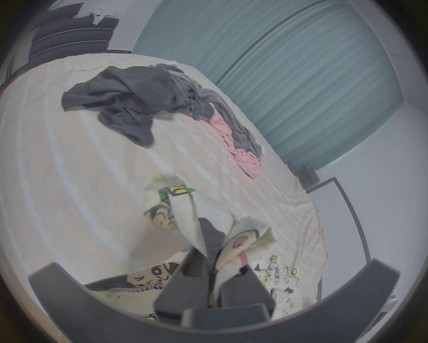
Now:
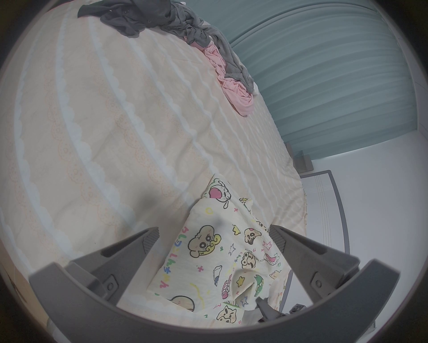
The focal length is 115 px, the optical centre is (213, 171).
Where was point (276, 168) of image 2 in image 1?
[289, 205]
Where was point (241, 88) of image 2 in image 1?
[252, 157]
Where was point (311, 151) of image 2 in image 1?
[312, 162]
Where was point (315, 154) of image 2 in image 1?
[317, 164]
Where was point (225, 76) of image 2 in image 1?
[235, 146]
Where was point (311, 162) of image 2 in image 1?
[316, 173]
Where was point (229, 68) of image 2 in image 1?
[236, 137]
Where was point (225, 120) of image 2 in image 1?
[248, 199]
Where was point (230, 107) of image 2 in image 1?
[246, 178]
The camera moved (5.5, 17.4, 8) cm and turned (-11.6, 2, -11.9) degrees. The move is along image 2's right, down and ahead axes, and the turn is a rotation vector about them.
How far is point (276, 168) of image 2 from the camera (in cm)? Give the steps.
Match in image 1: (289, 205)
Lens distortion: too large to triangulate
Depth ≈ 55.8 cm
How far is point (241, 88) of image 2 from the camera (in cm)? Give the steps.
Match in image 1: (252, 157)
Lens distortion: too large to triangulate
Depth ≈ 34.1 cm
